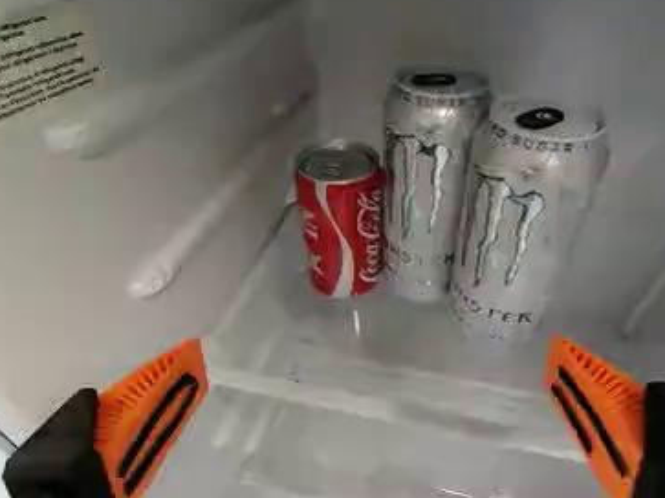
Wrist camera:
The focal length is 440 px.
A gripper closing on the short red can needs an opening of about 5.0 cm.
The span of the short red can along its longest direction is 10.6 cm.
The camera is separated from the short red can by 27.7 cm.
